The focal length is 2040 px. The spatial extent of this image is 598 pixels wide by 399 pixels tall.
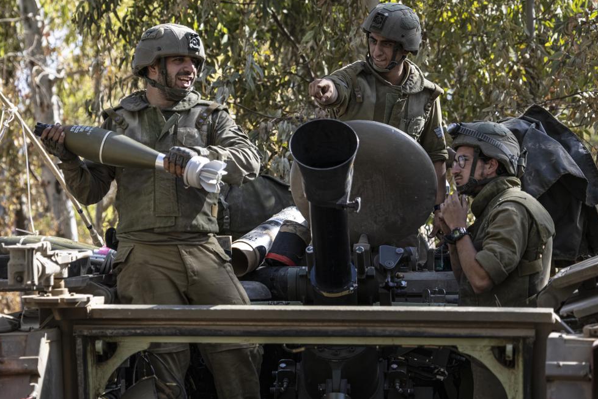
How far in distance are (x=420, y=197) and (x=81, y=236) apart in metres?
33.7

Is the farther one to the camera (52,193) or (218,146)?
(52,193)

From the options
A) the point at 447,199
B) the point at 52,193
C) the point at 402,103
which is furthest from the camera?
the point at 52,193

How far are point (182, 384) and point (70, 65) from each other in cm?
2500

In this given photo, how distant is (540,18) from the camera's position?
75.7 ft

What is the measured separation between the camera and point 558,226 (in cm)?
1264

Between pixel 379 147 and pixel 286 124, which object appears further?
pixel 286 124

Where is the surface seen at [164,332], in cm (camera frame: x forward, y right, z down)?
(864, -57, 56)

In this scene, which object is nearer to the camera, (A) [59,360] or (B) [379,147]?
(A) [59,360]

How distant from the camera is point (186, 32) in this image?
11259 mm

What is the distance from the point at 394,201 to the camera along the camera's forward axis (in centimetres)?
1134

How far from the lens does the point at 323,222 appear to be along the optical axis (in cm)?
893

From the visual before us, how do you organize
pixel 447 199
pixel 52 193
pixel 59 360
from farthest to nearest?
pixel 52 193 > pixel 447 199 > pixel 59 360

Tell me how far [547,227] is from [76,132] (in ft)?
8.08

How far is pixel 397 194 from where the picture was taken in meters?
11.3

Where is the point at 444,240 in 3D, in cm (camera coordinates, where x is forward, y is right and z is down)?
(1098, 79, 22)

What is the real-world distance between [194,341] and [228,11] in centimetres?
1441

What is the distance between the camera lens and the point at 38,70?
3180cm

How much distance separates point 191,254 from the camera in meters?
10.7

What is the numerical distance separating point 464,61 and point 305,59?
6.42 ft

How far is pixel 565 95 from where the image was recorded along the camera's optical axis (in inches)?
834

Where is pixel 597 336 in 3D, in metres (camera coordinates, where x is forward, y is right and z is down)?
(7.72, 1.13, 0.52)

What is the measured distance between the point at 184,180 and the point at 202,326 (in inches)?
57.9
